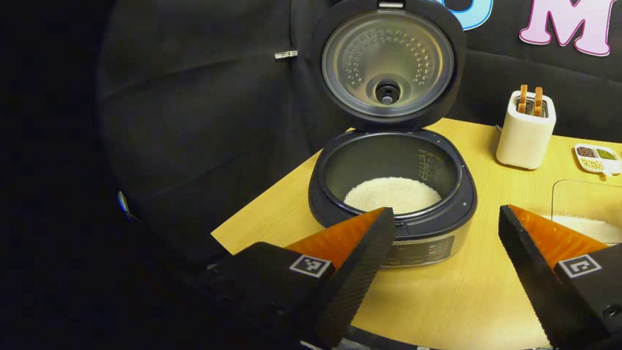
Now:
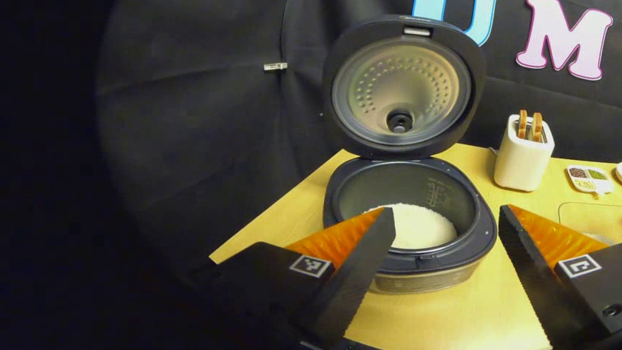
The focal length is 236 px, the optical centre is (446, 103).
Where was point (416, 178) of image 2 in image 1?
[405, 150]
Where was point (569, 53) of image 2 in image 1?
[573, 29]
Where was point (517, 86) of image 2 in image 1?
[521, 63]
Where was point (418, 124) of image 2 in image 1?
[407, 95]
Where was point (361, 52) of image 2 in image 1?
[343, 28]
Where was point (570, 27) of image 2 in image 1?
[573, 3]
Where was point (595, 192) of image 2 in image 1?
[602, 173]
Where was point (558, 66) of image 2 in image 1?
[563, 41]
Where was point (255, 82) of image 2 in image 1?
[266, 70]
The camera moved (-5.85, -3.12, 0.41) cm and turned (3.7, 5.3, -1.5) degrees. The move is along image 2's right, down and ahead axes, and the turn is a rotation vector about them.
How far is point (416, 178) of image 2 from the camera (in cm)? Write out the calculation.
Same point in image 1: (405, 150)
Lens distortion: too large to triangulate
Depth by eye ~ 39.9 cm
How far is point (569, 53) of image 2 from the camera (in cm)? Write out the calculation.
Same point in image 1: (573, 29)
Lens distortion: too large to triangulate
Depth by eye ~ 75.3 cm
